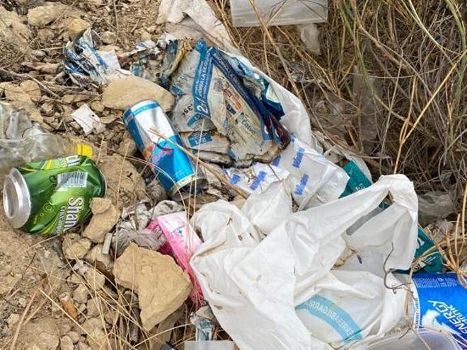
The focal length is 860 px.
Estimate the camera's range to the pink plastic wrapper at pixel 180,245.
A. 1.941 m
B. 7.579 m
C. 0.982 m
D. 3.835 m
C
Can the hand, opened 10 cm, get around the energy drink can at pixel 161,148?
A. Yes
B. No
A
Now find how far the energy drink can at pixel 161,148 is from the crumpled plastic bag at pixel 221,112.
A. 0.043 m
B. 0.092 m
B
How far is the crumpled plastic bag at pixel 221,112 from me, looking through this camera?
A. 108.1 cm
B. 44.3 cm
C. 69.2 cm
A
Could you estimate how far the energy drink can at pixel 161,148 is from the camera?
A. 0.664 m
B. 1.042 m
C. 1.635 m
B
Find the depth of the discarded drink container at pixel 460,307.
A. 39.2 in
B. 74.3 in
A
